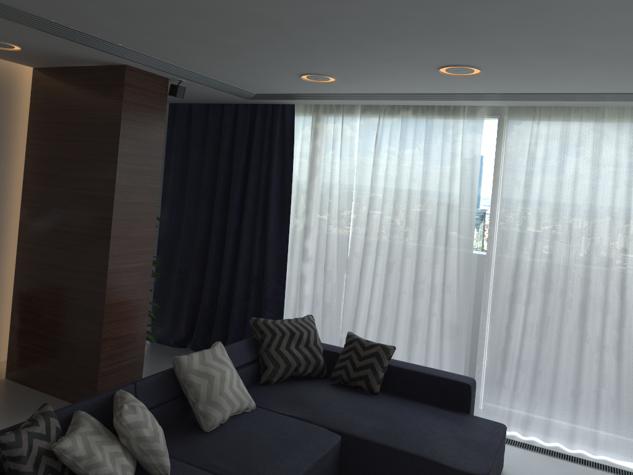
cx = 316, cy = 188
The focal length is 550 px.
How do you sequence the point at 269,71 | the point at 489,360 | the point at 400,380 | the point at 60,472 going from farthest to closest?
the point at 489,360, the point at 400,380, the point at 269,71, the point at 60,472

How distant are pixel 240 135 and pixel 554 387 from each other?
353cm

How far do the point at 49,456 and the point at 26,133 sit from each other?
309cm

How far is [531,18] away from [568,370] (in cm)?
296

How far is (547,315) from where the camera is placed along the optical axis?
415 centimetres

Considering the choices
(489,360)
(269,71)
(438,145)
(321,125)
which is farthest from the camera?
(321,125)

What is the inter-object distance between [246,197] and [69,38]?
243cm

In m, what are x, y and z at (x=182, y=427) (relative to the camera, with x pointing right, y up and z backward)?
(-0.78, -1.40, -3.20)

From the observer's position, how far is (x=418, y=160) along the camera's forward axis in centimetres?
476

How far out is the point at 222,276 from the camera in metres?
5.45

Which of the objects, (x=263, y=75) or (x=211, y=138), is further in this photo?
(x=211, y=138)

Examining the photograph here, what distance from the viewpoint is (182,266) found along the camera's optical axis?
5.73m

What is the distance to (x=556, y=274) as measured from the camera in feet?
13.7

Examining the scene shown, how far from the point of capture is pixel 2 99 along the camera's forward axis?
4386 mm

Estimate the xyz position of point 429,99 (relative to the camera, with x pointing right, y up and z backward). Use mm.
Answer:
(890, 701, -4283)

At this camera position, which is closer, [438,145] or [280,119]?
[438,145]

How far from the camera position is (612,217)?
3.98 m

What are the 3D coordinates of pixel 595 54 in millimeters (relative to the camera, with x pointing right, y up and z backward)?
(1389, 666, -2717)

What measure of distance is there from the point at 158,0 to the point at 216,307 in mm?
3754

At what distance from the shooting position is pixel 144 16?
9.00 feet

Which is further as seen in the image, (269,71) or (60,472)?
(269,71)

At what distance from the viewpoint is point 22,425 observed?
2306mm

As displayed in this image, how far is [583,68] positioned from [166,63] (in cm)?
264
